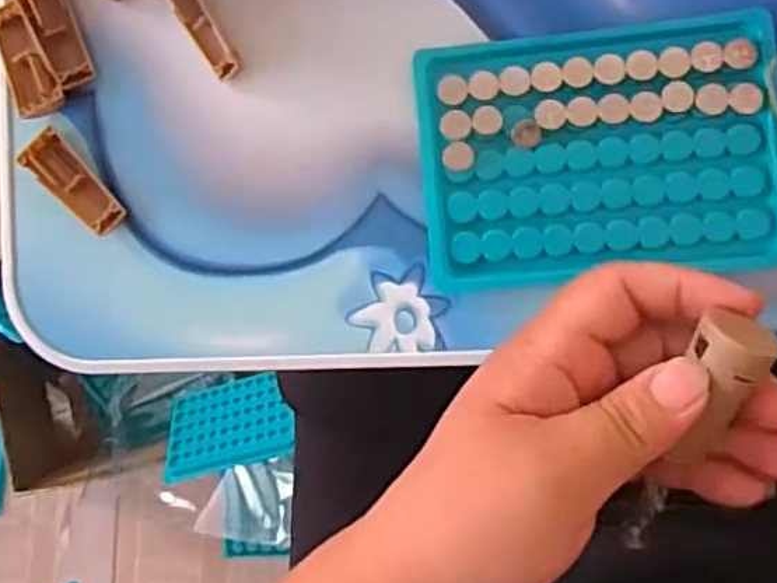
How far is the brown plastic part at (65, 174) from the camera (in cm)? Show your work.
Edge pixels: (31, 140), (121, 223)
True size ≈ 5.2 cm
Size in pixels = sqrt((121 - 31)^2 + (223 - 140)^2) = 122 px
Focal length ≈ 820 px
Depth = focal length * true size / size in pixels = 820 * 5.2 / 122 = 35.0 cm
